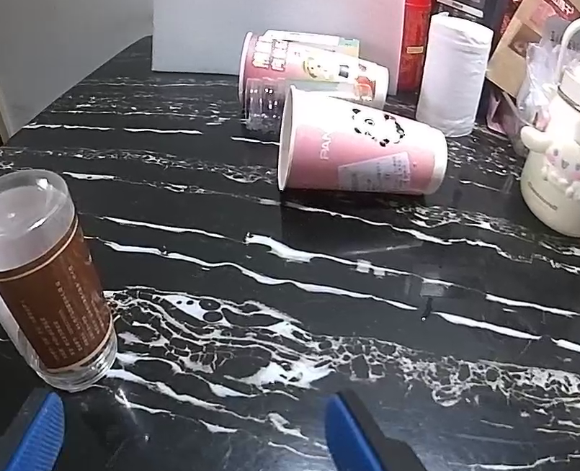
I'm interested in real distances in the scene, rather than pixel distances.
Euclidean the point at (271, 301)–the point at (3, 247)	18.2 cm.
range to the point at (380, 4)	50.5 cm.
less depth (the point at (271, 301) vs the point at (308, 241))	The point at (271, 301).
the point at (413, 14) / the point at (380, 4) distance	4.7 cm.
farther from lens, the point at (540, 181) or the point at (413, 14)	The point at (413, 14).
measured depth of the point at (3, 247)	15.6 cm.
